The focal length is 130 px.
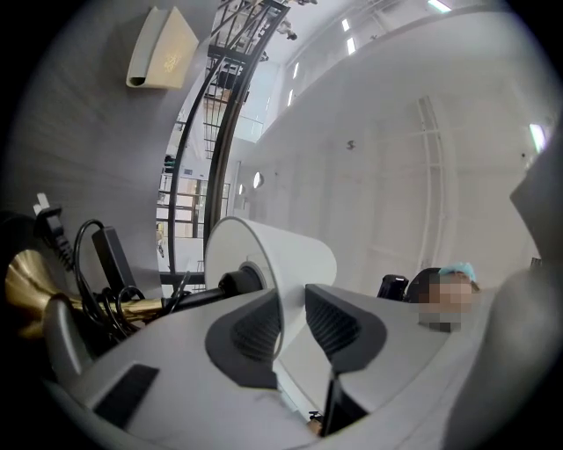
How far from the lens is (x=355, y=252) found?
262.2cm

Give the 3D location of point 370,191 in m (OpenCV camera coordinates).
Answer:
(1.696, -0.636, 2.400)

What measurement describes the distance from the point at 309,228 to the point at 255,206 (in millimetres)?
4215

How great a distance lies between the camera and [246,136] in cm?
425.2

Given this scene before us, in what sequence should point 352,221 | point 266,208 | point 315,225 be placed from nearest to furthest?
point 352,221
point 315,225
point 266,208

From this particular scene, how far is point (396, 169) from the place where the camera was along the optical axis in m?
1.94

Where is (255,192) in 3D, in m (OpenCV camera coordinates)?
(-1.788, -1.677, 7.299)

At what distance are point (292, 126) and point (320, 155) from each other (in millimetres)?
1155

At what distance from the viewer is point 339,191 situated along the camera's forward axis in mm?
3095

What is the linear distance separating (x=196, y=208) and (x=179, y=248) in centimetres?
226.0

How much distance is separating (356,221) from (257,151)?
4468 millimetres

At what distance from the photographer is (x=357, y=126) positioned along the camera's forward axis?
2.54m

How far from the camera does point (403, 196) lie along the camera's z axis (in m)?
1.85

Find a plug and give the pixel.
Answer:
(46,220)

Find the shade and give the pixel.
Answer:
(291,260)

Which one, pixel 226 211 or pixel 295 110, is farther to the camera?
pixel 226 211

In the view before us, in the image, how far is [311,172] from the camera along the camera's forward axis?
12.884ft

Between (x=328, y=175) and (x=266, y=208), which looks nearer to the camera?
(x=328, y=175)

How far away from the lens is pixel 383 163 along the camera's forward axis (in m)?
2.14
